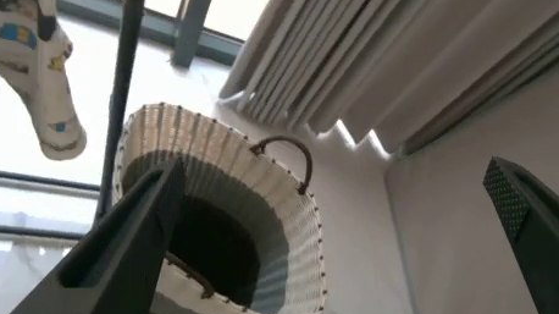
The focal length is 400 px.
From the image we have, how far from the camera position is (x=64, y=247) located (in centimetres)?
103.7

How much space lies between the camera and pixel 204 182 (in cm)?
109.5

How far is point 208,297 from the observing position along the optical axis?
2.459ft

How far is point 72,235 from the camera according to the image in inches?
41.20

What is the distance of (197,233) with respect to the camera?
1147 millimetres

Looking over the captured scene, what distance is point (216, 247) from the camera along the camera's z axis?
3.764 ft

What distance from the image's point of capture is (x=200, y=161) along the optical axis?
3.407ft
